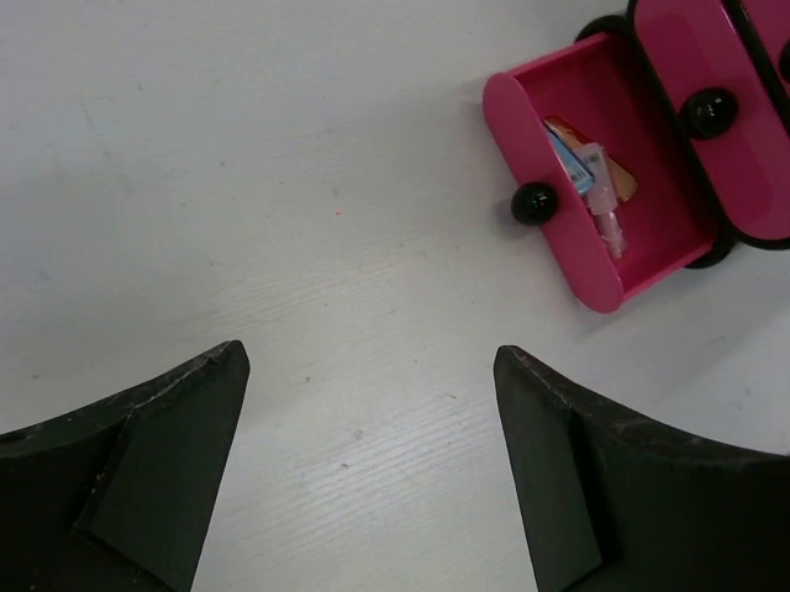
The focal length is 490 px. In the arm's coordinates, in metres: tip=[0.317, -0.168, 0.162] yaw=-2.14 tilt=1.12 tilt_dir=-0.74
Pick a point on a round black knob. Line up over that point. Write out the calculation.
Round black knob: at (536, 202)
Spot straight below the gripper: (295, 376)
Error right in the picture: about 0.146 m
Error up in the picture: about 0.112 m
Picture right, in the arm's axes = (cos(yaw), sin(yaw)) = (cos(-2.14), sin(-2.14)) = (-0.539, -0.842)
Picture up, in the arm's axes = (-sin(yaw), cos(yaw)) = (0.842, -0.539)
Move = error right * picture right + error up * picture up = 0.146 * (-0.539, -0.842) + 0.112 * (0.842, -0.539) = (0.016, -0.183) m
Target = tip + move = (0.317, -0.168) + (0.016, -0.183) = (0.333, -0.351) m
Length of the move = sqrt(0.016^2 + (-0.183)^2) = 0.184 m
Lined up to begin with (within 0.02 m)? 0.184 >= 0.02, so no
